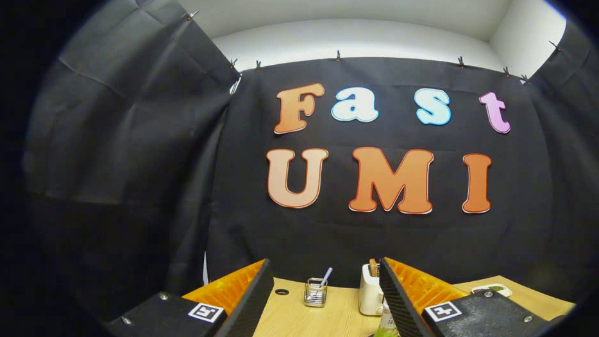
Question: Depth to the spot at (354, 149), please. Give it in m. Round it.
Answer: 0.86 meters.

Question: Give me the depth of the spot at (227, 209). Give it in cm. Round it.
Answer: 98 centimeters.

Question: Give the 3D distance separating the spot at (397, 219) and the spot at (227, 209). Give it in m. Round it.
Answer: 0.77 meters.

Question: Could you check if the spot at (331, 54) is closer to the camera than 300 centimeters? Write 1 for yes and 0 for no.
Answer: 1

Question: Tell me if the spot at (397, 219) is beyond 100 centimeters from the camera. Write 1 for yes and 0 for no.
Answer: 0

